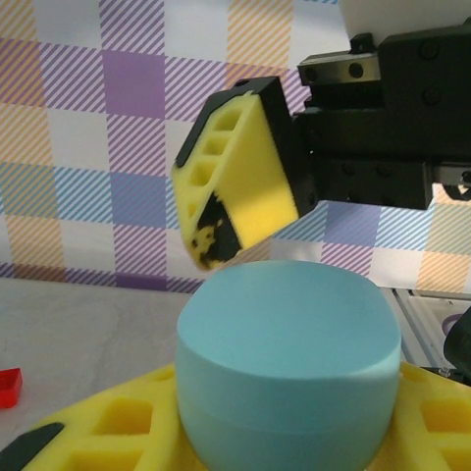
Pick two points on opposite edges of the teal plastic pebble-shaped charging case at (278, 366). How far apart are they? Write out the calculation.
Real size ≈ 3.6 cm
Edge pixels: (176, 366), (398, 366)
Size in the image = 398 - 176 = 222 px
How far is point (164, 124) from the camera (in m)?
0.579
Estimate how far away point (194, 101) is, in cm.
56.9
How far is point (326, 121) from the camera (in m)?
0.160
